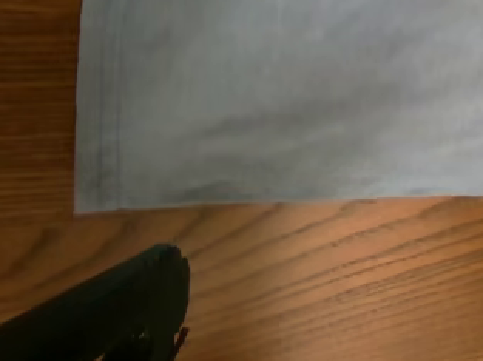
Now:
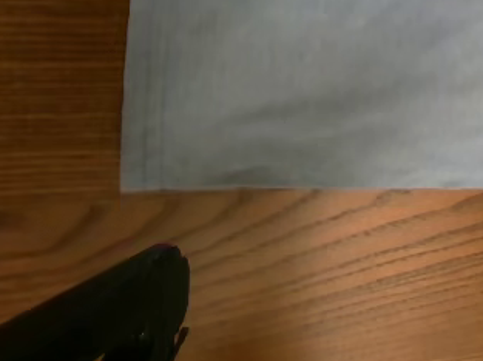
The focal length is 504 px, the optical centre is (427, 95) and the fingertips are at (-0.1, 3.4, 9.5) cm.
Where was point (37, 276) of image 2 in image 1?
out of view
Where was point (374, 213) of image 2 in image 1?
[339, 224]
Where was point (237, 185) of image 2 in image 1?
[198, 202]
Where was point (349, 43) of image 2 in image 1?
[308, 56]
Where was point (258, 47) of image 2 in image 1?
[215, 62]
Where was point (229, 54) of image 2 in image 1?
[184, 71]
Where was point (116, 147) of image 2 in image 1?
[69, 167]
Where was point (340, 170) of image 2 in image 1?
[303, 182]
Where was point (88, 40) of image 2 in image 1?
[37, 59]
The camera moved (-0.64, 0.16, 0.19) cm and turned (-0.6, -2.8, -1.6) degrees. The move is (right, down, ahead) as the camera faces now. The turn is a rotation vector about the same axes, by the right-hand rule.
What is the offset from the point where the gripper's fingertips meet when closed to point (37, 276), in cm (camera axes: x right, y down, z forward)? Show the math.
Same point in image 1: out of view, so can't triangulate
Estimated depth: about 21.9 cm
Right of the camera: about -17.2 cm
Down from the camera: about 8.0 cm
Offset = (right, down, depth) - fingertips = (-17.2, 8.0, 21.9) - (-0.1, 3.4, 9.5) = (-17.1, 4.6, 12.4) cm
Between the fingers? no
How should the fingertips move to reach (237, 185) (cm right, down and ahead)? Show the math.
Same point in image 1: (198, 202)
Lens distortion: small
With the camera's turn undone = (198, 202) rotated by (0.6, 2.8, 1.6) degrees = (225, 188)
Shift in x = 225 - 237 = -12 px
Pixels from centre = 225 - 427 = -202 px
Depth = (focal length * move right - pixels from centre * move ahead) / shift = (504 * (-0.64) - (-202) * 0.19) / (-12) = (-322.56 - (-38.38)) / (-12) = -284.18 / (-12) = 23.7 cm
Right of the camera = (x - centre x) * depth / focal length = (237 - 427) * 23.7 / 504 = -8.9 cm
Down from the camera = (y - centre y) * depth / focal length = (185 - 95) * 23.7 / 504 = 4.2 cm
Offset = (right, down, depth) - fingertips = (-8.9, 4.2, 23.7) - (-0.1, 3.4, 9.5) = (-8.8, 0.8, 14.2) cm
Between the fingers? no
